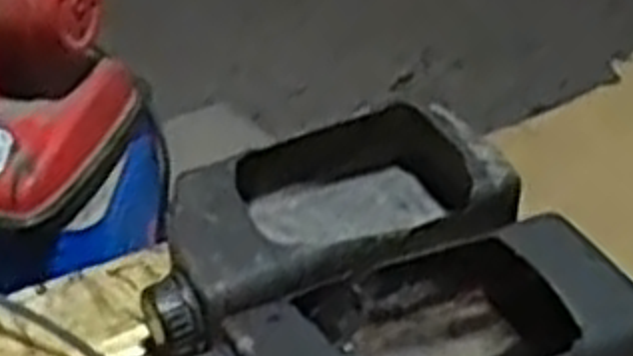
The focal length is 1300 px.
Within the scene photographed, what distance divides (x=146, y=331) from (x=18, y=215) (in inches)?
14.12

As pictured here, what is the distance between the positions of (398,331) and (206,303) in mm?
115

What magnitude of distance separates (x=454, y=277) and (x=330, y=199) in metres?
0.11

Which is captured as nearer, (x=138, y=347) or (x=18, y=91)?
(x=138, y=347)

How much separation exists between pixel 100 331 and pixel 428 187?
0.753 ft

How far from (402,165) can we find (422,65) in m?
1.11

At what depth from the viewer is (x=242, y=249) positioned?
0.70 m

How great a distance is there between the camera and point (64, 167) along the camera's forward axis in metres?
1.07

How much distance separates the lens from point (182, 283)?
68.4 cm

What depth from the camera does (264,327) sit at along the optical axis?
641 mm

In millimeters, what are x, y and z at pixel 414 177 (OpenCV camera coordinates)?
(62, -1, 826)

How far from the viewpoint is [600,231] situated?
1864 mm

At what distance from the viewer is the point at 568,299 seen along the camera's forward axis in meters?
0.67

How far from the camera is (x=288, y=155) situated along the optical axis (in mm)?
802

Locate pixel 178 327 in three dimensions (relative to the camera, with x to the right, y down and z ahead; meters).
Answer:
(-0.072, 0.077, 0.681)

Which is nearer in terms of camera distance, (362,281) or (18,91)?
(362,281)

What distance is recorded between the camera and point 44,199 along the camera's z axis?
1.05m

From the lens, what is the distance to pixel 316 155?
80.9 cm

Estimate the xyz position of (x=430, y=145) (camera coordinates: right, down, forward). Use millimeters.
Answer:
(71, -21, 814)

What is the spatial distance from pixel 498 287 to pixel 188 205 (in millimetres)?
177
